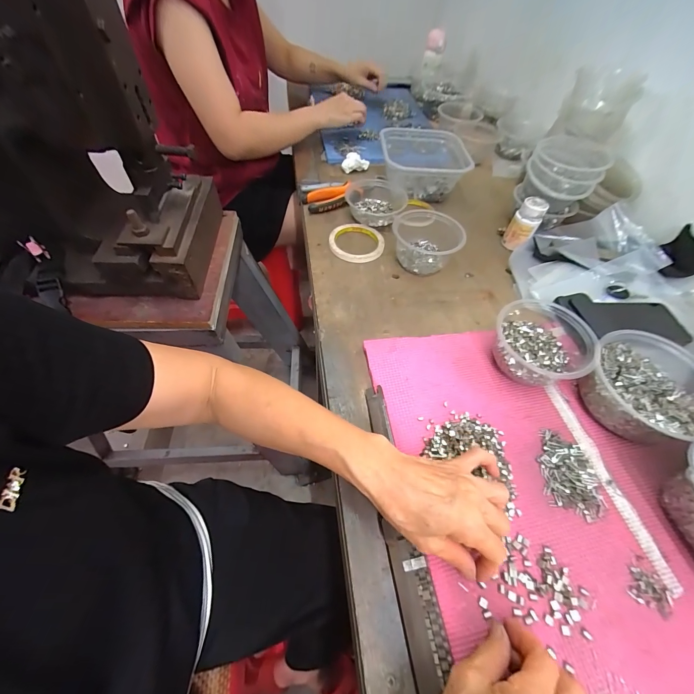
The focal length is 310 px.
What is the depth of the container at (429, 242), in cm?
53.3
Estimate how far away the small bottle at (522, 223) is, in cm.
55.5
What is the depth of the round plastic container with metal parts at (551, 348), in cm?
40.1
